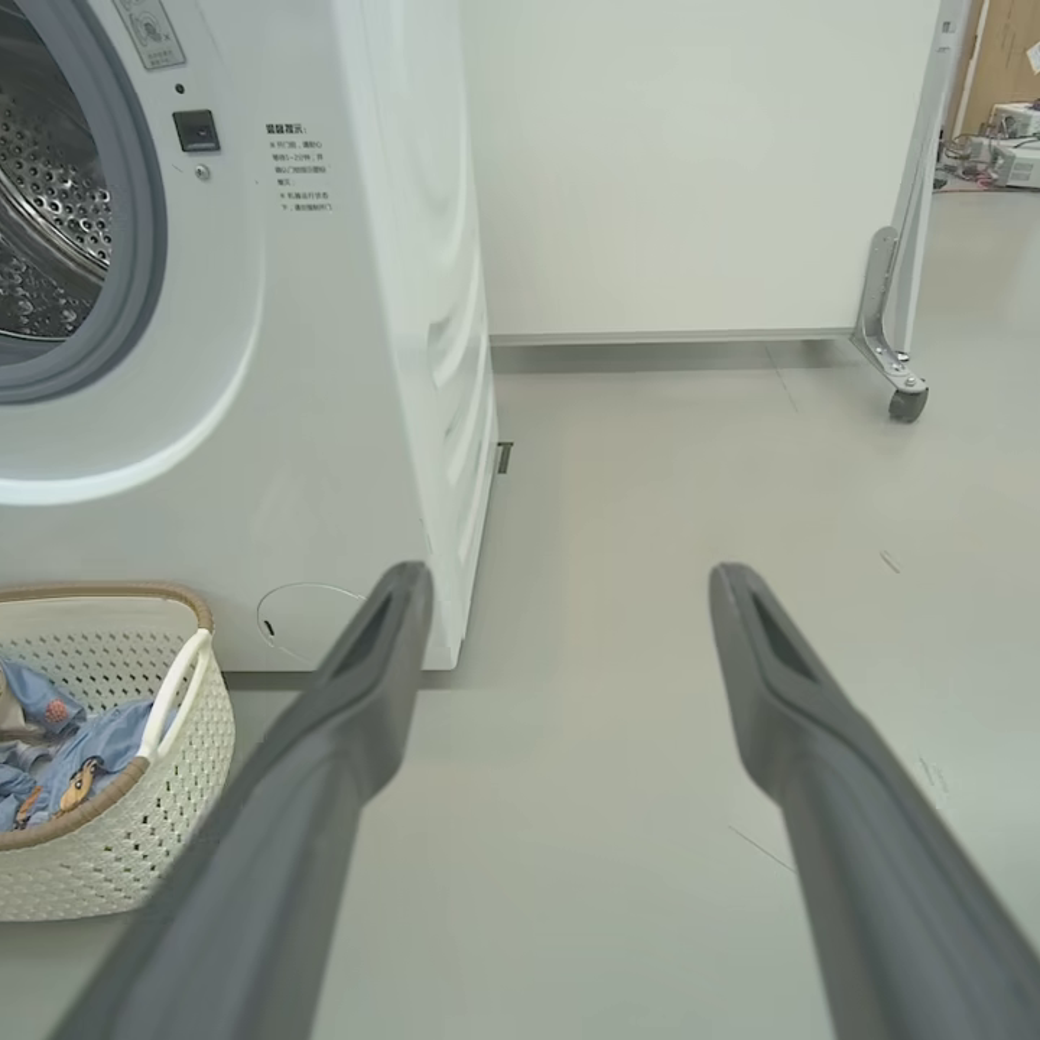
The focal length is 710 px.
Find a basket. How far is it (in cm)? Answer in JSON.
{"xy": [110, 637], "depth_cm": 57.8}
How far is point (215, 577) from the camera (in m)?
0.56
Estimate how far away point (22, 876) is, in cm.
42.9
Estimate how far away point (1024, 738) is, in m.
0.57
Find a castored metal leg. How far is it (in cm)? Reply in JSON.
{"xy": [880, 272], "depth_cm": 100.3}
